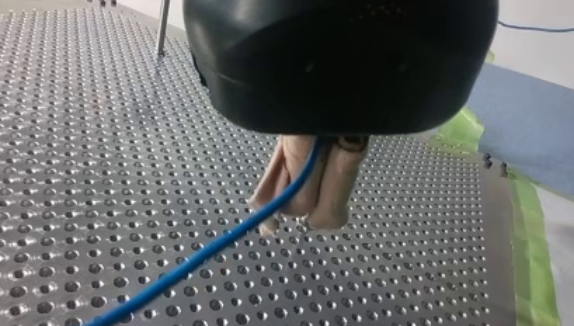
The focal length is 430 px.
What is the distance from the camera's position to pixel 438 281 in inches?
14.77

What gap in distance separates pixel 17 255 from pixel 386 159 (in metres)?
0.440

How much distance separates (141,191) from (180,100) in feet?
0.699

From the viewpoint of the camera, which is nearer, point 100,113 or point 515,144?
point 100,113

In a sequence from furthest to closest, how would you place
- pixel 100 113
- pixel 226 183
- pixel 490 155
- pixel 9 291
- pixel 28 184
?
1. pixel 490 155
2. pixel 100 113
3. pixel 226 183
4. pixel 28 184
5. pixel 9 291

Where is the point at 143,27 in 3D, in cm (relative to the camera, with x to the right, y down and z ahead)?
(-25.4, -24.0, 77.0)

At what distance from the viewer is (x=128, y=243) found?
0.311 meters

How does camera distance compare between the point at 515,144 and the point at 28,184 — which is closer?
the point at 28,184

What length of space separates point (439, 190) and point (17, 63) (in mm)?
533

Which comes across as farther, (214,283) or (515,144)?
(515,144)

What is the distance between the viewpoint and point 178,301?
10.97 inches

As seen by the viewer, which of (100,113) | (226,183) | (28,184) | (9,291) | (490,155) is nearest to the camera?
(9,291)

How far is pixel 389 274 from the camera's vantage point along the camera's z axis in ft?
1.192

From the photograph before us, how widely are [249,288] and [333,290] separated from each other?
0.222 feet

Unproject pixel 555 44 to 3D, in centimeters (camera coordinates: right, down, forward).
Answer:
(71.5, -31.6, 114.0)

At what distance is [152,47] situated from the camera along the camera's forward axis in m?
0.697

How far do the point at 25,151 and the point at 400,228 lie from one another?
355 millimetres

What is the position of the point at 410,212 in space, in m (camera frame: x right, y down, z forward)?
(0.136, 0.055, 0.468)

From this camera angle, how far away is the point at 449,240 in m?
0.440

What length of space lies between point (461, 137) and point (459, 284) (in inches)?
16.13

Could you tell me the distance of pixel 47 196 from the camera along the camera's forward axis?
330mm

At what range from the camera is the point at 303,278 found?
332 mm

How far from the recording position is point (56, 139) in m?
0.398
